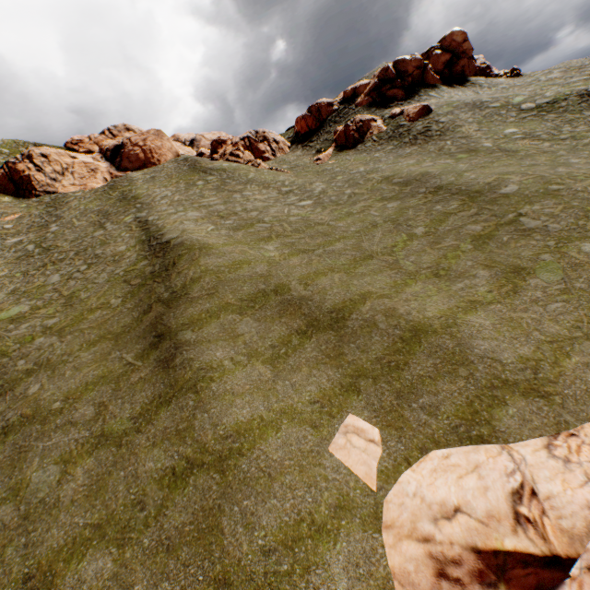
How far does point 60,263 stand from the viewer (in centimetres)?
2377

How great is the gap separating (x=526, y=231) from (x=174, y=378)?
1824 centimetres

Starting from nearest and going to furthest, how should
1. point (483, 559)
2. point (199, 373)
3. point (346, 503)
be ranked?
point (483, 559), point (346, 503), point (199, 373)

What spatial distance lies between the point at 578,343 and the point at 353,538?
9.44 m

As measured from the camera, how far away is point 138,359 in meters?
13.5

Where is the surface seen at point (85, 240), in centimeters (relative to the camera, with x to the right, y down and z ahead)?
(-1850, -484, 2602)

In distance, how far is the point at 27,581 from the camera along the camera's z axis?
7852mm

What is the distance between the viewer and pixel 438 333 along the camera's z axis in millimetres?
11180

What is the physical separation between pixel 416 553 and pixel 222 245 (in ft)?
57.7

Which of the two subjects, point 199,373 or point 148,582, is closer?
point 148,582

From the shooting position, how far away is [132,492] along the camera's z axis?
8883mm

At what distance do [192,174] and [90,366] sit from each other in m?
27.7

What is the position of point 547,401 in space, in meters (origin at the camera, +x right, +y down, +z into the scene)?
(7.29, 3.08, 8.53)

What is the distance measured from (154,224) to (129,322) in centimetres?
1241

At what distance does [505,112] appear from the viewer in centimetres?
3091

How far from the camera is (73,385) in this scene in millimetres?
13195

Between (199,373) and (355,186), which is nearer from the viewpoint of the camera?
(199,373)

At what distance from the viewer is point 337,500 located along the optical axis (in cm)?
770

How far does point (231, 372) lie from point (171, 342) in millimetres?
3558

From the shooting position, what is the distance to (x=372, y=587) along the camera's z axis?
6.30 metres

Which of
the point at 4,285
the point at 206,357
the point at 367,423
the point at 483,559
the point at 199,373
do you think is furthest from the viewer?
the point at 4,285

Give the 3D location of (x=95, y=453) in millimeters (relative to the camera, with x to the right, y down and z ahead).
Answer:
(-6988, 5535, 10328)

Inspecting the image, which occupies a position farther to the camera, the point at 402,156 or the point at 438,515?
the point at 402,156
